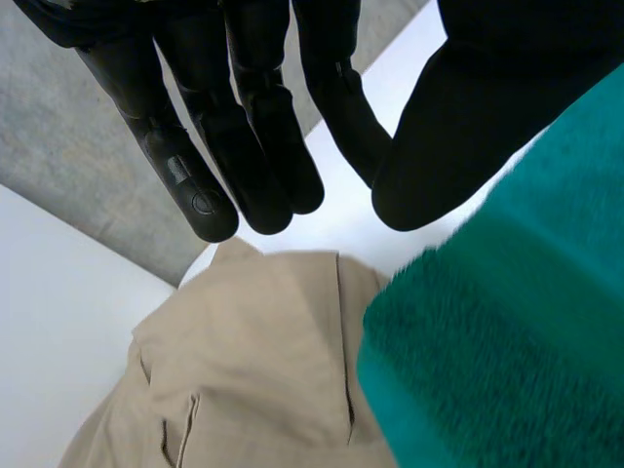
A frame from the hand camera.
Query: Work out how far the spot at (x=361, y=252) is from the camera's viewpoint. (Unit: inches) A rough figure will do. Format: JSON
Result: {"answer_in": 12}
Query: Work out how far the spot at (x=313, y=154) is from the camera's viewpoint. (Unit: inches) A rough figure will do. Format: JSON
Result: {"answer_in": 20}
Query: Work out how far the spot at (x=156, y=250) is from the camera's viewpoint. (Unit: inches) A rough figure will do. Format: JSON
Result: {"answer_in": 23}
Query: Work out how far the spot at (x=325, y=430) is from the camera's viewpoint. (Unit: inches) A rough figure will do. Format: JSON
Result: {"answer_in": 7}
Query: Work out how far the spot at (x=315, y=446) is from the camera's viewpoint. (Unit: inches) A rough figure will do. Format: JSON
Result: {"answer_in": 7}
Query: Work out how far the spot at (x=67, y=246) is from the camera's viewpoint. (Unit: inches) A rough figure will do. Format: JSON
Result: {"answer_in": 19}
